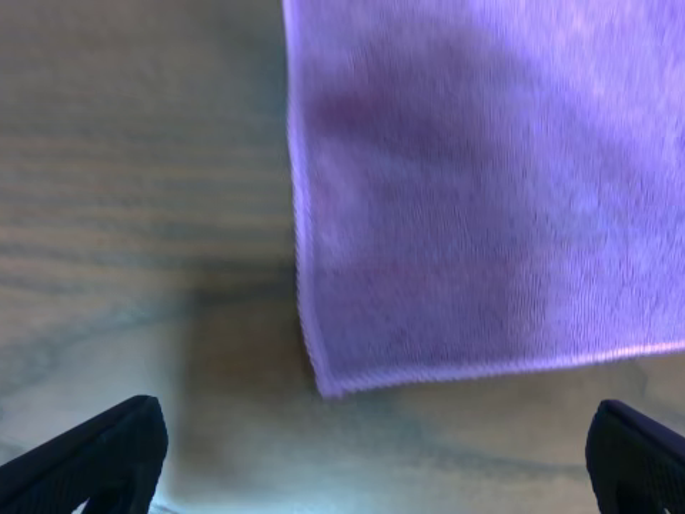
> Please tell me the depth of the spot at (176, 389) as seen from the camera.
That's 0.141 metres.
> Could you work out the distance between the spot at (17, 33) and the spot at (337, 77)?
Straight line: 0.099 metres.
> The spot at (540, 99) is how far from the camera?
Around 0.161 metres.
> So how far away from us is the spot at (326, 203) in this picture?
I'd estimate 0.151 metres.
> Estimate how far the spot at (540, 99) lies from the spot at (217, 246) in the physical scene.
I'd say 0.123 metres.
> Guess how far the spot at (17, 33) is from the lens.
0.149 metres from the camera.
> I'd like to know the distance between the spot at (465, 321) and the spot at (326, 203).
Approximately 0.059 metres.
